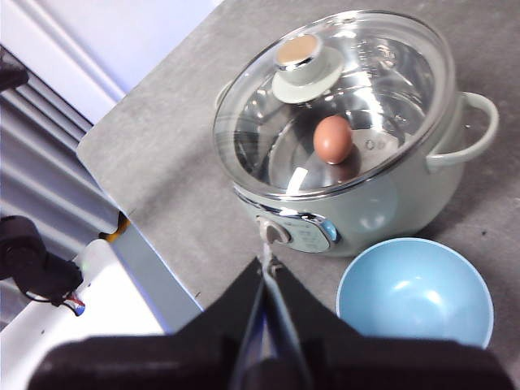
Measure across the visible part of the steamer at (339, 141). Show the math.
True size ≈ 22.8 cm
Edges: (246, 210), (452, 58)
Size in pixels = √((452 - 246)² + (210 - 58)²) = 256 px
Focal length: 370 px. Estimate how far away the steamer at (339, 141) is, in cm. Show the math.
Distance = focal length · true size / size in pixels = 370 · 22.8 / 256 = 33.0 cm
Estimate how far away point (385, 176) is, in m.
0.29
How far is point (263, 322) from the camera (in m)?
0.12
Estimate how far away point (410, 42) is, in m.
0.35
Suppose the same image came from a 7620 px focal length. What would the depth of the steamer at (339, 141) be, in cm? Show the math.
Distance = focal length · true size / size in pixels = 7620 · 22.8 / 256 = 678.7 cm
